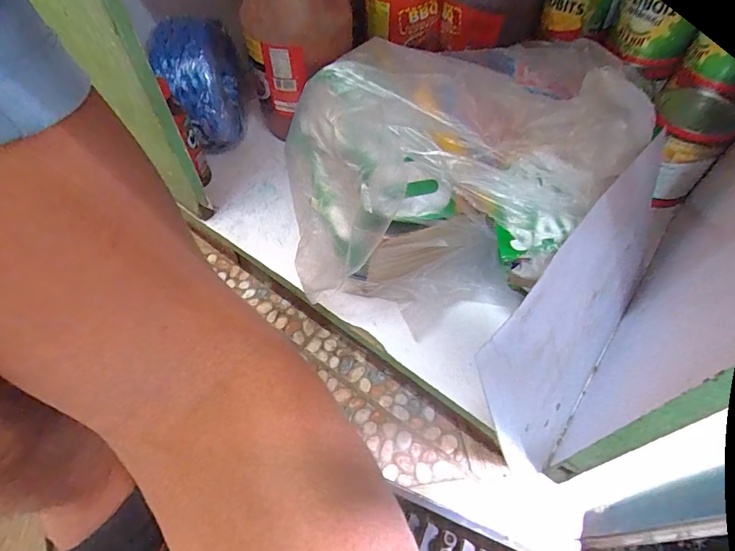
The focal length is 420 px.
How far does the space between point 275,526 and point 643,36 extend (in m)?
0.700

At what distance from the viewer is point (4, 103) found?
0.121m

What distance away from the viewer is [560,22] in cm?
59.0

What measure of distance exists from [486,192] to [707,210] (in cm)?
43.2

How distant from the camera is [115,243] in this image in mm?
144

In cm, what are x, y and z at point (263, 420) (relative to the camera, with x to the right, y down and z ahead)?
(-4.3, 6.1, 17.4)

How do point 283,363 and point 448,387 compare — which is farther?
point 448,387

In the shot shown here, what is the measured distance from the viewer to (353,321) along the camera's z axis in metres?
0.469

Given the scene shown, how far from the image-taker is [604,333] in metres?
0.421

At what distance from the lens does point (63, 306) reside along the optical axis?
13.2 centimetres

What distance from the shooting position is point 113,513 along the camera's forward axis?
0.387m

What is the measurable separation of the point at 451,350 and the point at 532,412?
0.419 feet

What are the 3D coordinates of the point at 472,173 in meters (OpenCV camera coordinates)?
(0.085, -0.084, 0.340)

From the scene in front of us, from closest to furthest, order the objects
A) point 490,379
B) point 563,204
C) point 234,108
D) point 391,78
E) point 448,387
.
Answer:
point 490,379, point 563,204, point 391,78, point 448,387, point 234,108

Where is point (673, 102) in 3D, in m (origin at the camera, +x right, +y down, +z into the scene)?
(0.420, -0.238, 0.571)

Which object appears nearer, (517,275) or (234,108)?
(517,275)

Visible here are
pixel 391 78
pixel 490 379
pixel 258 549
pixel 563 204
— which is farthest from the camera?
pixel 391 78

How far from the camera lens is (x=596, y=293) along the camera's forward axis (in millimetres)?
366

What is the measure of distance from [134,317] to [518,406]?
26.4 centimetres

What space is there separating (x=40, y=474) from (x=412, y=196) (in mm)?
323

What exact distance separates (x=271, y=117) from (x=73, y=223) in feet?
1.813

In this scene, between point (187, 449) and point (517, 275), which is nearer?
point (187, 449)

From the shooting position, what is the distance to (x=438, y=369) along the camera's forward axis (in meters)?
0.434
